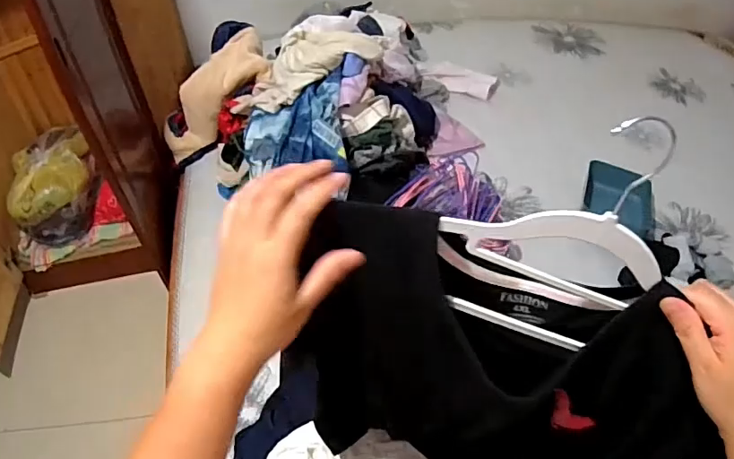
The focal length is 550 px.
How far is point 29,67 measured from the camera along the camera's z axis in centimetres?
178.9

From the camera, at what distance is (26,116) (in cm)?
182.7

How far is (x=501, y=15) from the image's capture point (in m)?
1.944

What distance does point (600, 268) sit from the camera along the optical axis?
122.9 cm

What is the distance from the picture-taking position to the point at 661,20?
197.8 cm

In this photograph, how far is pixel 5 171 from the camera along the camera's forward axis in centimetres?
175.9

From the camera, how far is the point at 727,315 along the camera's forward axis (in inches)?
12.33

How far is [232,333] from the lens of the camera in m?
0.370

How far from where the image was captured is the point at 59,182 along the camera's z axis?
5.528ft
